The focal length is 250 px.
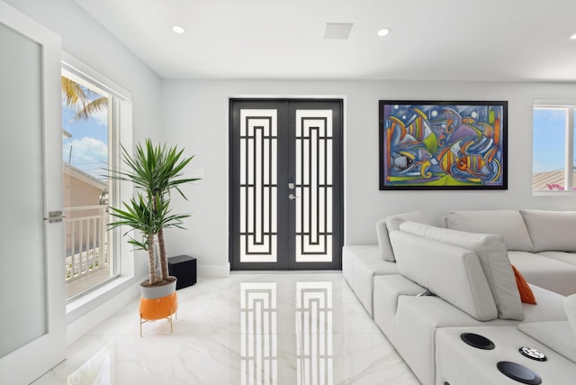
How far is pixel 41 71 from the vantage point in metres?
1.61

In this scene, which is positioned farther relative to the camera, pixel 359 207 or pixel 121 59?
pixel 359 207

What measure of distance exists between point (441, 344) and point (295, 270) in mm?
2397

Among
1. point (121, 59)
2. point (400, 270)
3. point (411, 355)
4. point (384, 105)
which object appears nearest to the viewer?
point (411, 355)

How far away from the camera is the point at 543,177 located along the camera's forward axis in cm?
356

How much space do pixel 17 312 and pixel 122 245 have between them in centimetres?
121

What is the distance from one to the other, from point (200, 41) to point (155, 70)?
106cm

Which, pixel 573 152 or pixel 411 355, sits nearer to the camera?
pixel 411 355

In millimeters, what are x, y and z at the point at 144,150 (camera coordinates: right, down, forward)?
(-1687, -497, 2924)

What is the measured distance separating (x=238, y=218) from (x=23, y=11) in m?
2.68

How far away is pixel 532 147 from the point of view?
345 cm

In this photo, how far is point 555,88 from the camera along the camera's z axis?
347 cm

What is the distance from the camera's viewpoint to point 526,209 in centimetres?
340

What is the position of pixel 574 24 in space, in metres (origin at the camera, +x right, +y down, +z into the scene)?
(2.56, -1.50, 2.22)

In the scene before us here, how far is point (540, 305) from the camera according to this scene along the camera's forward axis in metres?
1.56

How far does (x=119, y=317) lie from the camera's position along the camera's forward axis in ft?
7.57

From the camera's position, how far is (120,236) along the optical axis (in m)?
2.65

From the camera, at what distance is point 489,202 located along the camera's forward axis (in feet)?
11.4

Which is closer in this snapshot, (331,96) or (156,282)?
(156,282)

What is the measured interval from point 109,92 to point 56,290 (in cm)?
178

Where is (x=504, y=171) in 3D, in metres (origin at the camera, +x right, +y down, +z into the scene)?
(2.99, -0.29, 3.43)

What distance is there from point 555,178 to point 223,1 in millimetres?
4799

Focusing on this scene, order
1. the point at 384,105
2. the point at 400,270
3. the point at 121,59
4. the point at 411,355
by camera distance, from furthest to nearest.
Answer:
the point at 384,105 → the point at 121,59 → the point at 400,270 → the point at 411,355
